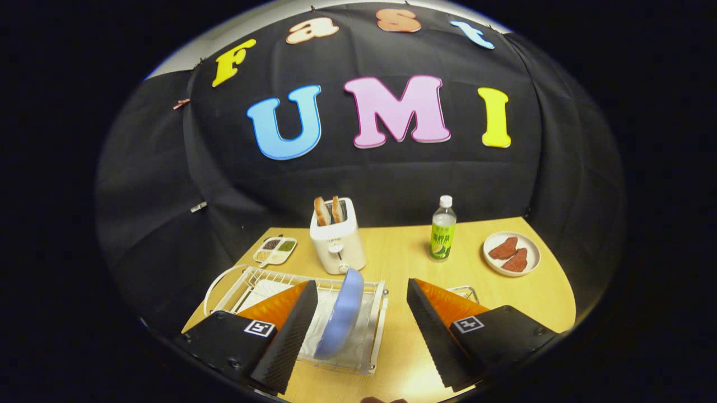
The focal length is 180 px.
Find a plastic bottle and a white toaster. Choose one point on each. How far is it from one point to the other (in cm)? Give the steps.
Plastic bottle: pixel (444, 216), depth ≈ 39.9 cm
White toaster: pixel (334, 237), depth ≈ 41.3 cm
Gap across the image ≈ 26.1 cm
Depth gap = 41.3 − 39.9 = 1.4 cm
Straight-line distance = √(gap across the image² + depth gap²) = √(26.1² + 1.4²) = 26.1 cm
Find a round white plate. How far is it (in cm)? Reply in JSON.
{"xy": [499, 237], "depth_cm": 46.3}
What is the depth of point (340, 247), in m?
0.413
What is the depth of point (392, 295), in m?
0.390
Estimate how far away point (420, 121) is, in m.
0.526
